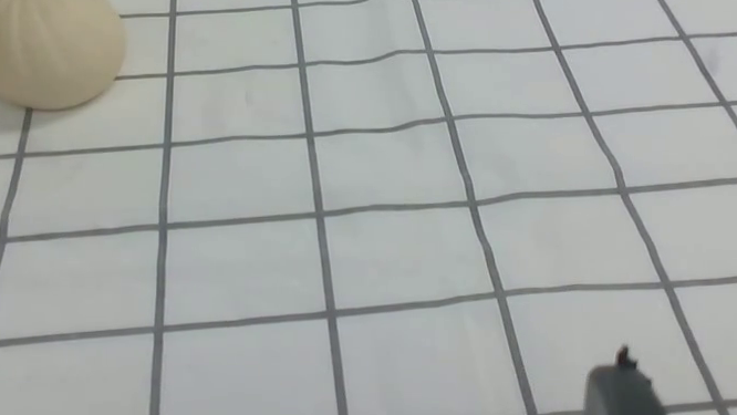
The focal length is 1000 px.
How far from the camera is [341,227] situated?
0.311m

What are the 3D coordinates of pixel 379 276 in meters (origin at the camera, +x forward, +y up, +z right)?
(0.297, -0.020, 0.003)

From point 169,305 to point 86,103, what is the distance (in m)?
0.101

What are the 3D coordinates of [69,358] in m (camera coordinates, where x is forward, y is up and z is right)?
(0.274, -0.041, -0.082)

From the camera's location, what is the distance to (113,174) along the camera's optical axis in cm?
32.6

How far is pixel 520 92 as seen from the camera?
35.8 centimetres

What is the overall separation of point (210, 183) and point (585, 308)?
0.124 meters

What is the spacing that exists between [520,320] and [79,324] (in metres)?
0.125

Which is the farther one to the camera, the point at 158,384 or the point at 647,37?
the point at 647,37

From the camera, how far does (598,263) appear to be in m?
0.302

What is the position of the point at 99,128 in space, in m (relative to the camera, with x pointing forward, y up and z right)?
(0.343, 0.027, -0.093)

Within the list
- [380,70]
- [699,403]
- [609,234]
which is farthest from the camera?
[380,70]

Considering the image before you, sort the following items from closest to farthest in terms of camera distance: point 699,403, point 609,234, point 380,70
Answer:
1. point 699,403
2. point 609,234
3. point 380,70

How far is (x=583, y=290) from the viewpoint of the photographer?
0.294 m

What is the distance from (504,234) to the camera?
1.015 feet

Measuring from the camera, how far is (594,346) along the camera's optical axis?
280mm

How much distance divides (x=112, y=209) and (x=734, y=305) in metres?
0.189

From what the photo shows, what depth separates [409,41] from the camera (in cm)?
38.0

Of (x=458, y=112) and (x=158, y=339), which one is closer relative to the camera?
(x=158, y=339)

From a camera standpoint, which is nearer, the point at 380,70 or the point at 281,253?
the point at 281,253

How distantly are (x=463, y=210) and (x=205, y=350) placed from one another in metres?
0.093

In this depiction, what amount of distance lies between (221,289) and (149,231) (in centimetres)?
3.4

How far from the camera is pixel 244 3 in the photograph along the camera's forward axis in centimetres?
39.7
